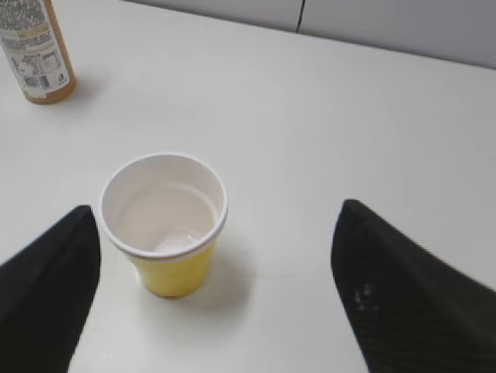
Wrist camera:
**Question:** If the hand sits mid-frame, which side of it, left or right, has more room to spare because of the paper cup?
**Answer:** Right.

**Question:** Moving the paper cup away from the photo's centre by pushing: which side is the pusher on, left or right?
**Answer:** Right.

